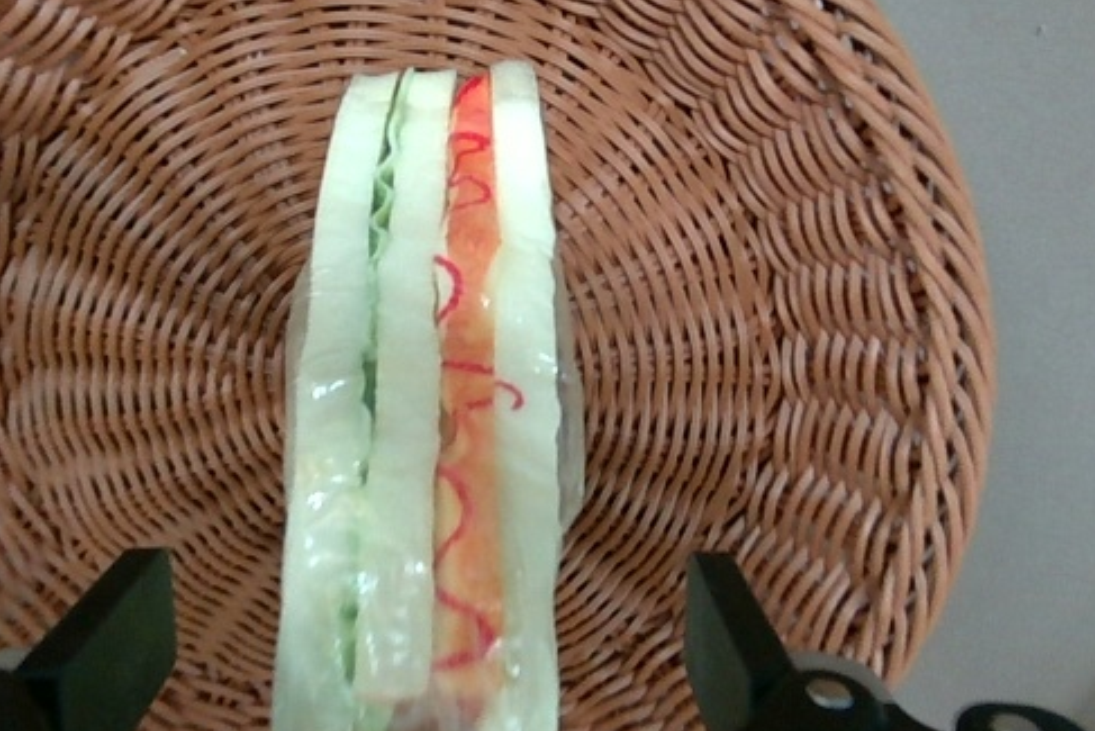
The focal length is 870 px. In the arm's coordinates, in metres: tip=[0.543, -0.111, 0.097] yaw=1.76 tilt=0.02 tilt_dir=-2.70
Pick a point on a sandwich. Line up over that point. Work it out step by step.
Sandwich: at (430, 408)
Going straight down, the gripper lands at: (436, 565)
Error right in the picture ≈ 0.000 m
Error up in the picture ≈ 0.032 m
Picture right, in the arm's axes = (cos(yaw), sin(yaw)) = (cos(1.76), sin(1.76)) = (-0.188, 0.982)
Picture up, in the arm's axes = (-sin(yaw), cos(yaw)) = (-0.982, -0.188)
Move = error right * picture right + error up * picture up = 0.000 * (-0.188, 0.982) + 0.032 * (-0.982, -0.188) = (-0.031, -0.006) m
New position = tip + move = (0.543, -0.111) + (-0.031, -0.006) = (0.512, -0.117) m
Distance to move = sqrt((-0.031)^2 + (-0.006)^2) = 0.032 m
Lined up to begin with (within 0.02 m)? 0.032 >= 0.02, so no
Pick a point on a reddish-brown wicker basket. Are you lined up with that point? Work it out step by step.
Reddish-brown wicker basket: at (21, 208)
Going straight down, the gripper lands at: (436, 565)
Error right in the picture ≈ -0.118 m
Error up in the picture ≈ 0.062 m
Picture right, in the arm's axes = (cos(yaw), sin(yaw)) = (cos(1.76), sin(1.76)) = (-0.188, 0.982)
Picture up, in the arm's axes = (-sin(yaw), cos(yaw)) = (-0.982, -0.188)
Move = error right * picture right + error up * picture up = -0.118 * (-0.188, 0.982) + 0.062 * (-0.982, -0.188) = (-0.039, -0.128) m
New position = tip + move = (0.543, -0.111) + (-0.039, -0.128) = (0.504, -0.239) m
Distance to move = sqrt((-0.039)^2 + (-0.128)^2) = 0.134 m
Lined up (within 0.02 m)? 0.134 >= 0.02, so no
